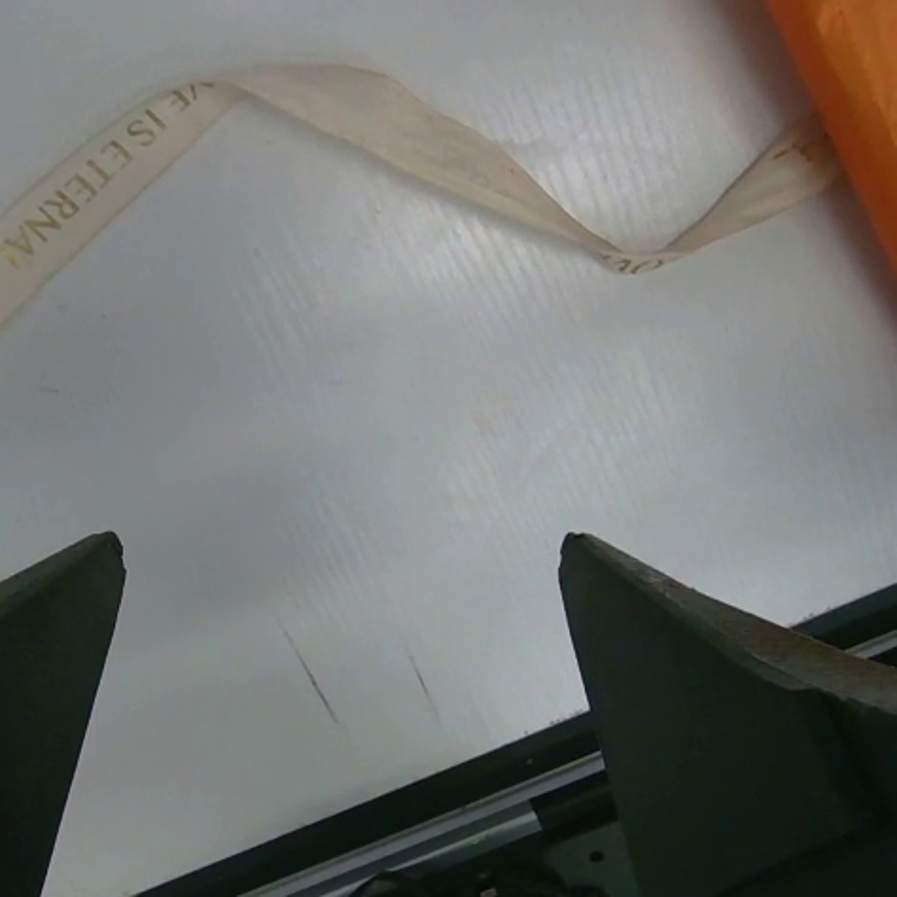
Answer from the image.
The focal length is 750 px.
To close up the space between the gripper and the orange paper at column 869, row 55, which way should the gripper move sideways?
right

Versus the cream ribbon at column 362, row 108, is the orange paper at column 869, row 55 further right or further left in the image?
right

